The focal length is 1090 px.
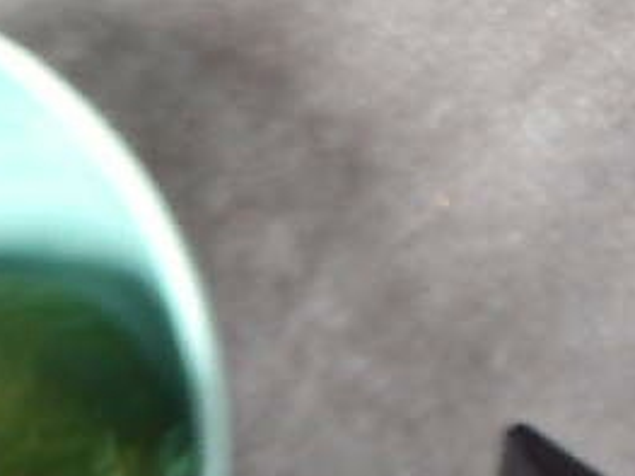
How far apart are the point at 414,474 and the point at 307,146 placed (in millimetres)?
57

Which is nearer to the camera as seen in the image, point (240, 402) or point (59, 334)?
point (59, 334)

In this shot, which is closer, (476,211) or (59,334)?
(59,334)

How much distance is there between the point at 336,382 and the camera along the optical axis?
183 millimetres

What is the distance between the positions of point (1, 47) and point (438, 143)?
77 mm

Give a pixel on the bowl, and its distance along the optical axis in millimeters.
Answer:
[170,254], 130 millimeters

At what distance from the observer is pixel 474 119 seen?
0.180 meters

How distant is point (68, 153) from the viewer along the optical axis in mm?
169

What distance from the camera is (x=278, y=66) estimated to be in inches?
7.27

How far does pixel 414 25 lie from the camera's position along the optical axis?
0.182 metres

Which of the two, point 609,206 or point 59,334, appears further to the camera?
point 609,206

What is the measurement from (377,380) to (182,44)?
66 millimetres

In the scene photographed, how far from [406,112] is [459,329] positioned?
0.121ft

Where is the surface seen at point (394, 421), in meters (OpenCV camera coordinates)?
(0.013, 0.030, 0.182)

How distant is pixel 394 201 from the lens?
0.182m

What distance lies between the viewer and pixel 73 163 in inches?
6.75

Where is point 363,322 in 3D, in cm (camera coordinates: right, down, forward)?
(0.8, 1.4, 18.3)

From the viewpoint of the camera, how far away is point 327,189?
0.602 feet
